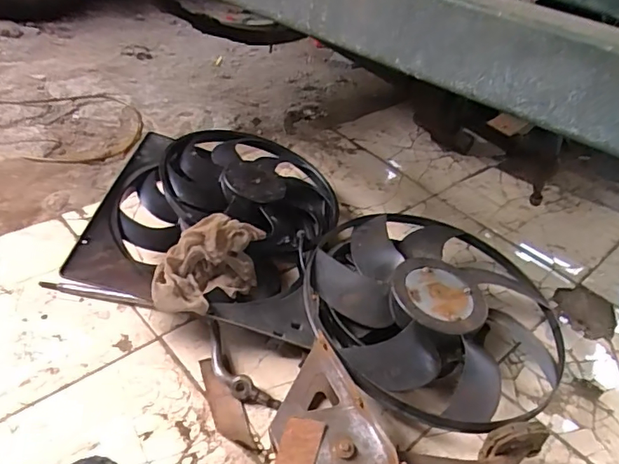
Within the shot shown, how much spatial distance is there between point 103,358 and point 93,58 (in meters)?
1.09

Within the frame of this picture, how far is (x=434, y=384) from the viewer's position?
84.3 cm

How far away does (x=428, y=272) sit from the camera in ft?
2.93

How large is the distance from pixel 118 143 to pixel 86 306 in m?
0.51

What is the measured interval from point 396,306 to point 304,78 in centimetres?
95.4

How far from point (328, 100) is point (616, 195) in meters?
0.81

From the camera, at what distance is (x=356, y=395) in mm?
733

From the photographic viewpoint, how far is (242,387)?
0.77 m

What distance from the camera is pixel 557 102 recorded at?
0.51 meters

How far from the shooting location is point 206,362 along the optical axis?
80.8 cm

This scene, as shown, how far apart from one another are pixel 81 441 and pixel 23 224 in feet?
1.57

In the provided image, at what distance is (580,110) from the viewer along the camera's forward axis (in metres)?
0.50

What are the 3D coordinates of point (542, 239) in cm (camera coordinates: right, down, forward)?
(52.9, 1.7, 114.3)

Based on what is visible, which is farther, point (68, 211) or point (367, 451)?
point (68, 211)

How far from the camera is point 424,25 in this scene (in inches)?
21.33

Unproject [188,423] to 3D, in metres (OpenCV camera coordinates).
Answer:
(-0.178, 0.282, 0.741)

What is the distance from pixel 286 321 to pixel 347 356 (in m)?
0.15

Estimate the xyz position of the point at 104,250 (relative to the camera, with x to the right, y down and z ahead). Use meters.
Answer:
(-0.327, 0.029, 0.802)

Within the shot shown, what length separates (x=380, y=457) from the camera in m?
0.66

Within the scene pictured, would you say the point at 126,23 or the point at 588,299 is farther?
the point at 126,23

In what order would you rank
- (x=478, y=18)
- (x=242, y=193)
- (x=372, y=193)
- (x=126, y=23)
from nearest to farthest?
(x=478, y=18) → (x=242, y=193) → (x=372, y=193) → (x=126, y=23)

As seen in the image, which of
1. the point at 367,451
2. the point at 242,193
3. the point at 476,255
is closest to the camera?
the point at 367,451

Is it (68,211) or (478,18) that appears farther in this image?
(68,211)
